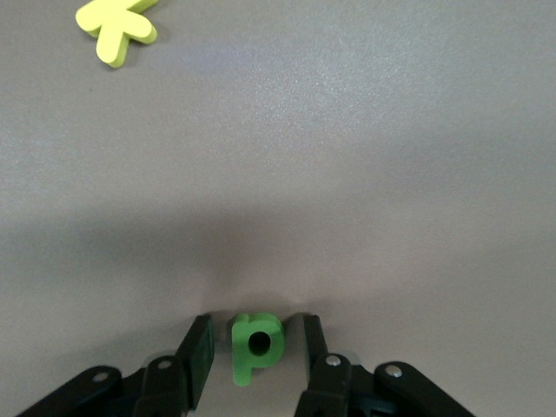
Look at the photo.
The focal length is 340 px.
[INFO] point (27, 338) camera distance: 151 millimeters
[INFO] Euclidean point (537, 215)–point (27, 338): 245 millimeters
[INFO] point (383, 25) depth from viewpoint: 143 millimeters
